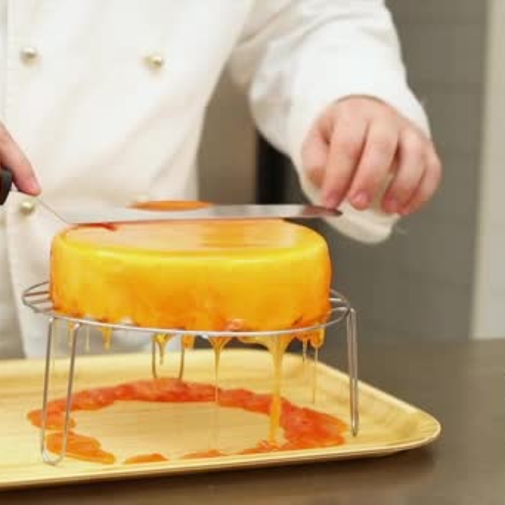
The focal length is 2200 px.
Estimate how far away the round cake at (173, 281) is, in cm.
133.3
